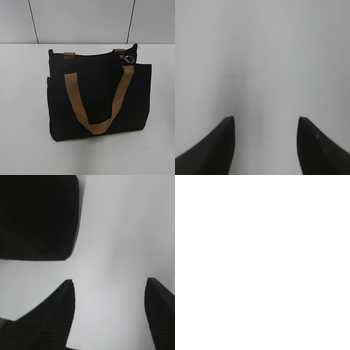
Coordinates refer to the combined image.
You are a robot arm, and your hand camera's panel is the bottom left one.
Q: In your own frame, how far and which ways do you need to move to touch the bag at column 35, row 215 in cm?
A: left 8.6, up 2.9 and forward 11.6
